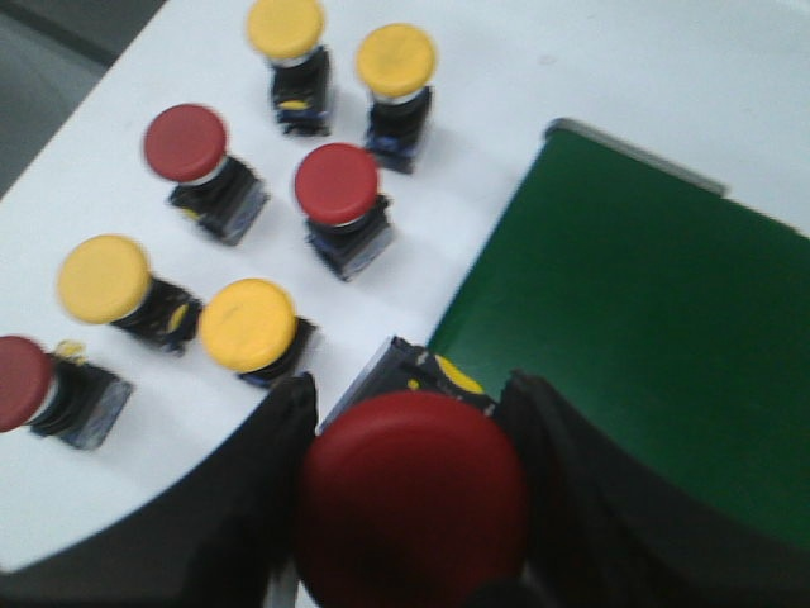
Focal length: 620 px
In the camera image, which way should you move to go from the yellow button at (105, 279) toward the red button at (336, 177), left or right?
Answer:
right
If the yellow button at (105, 279) drifted to the left in the image, would it gain clearance from the red button at (336, 177)?
Answer:
yes
